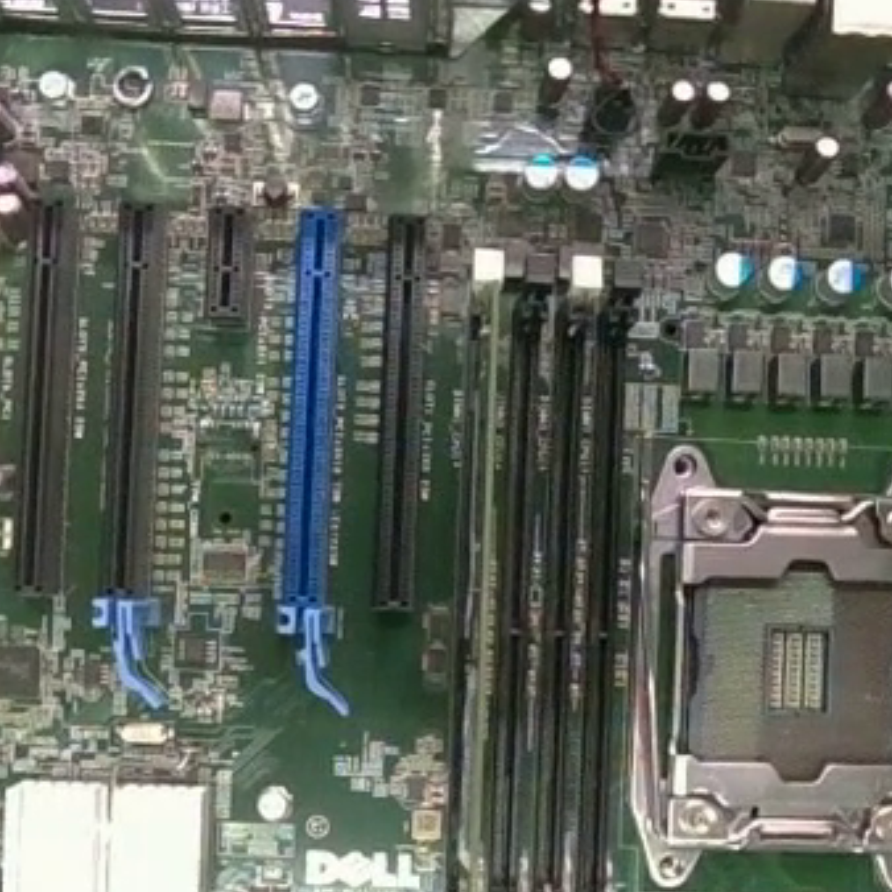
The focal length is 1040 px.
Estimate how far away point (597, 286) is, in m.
0.226
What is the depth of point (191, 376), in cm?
24.3
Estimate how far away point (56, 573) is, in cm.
24.0
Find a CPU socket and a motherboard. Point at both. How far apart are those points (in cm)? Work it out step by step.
CPU socket: at (798, 708), depth ≈ 24.3 cm
Motherboard: at (500, 484), depth ≈ 24.3 cm
Difference in the image plane ≈ 8.7 cm
Depth difference = 24.3 - 24.3 = 0.0 cm
Straight-line distance = sqrt(difference in the image plane^2 + depth difference^2) = sqrt(8.7^2 + 0.0^2) = 8.7 cm
